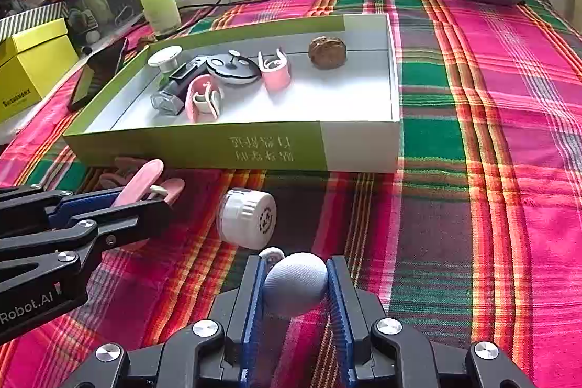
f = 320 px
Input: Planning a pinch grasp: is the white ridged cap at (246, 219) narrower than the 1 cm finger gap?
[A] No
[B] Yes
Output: A
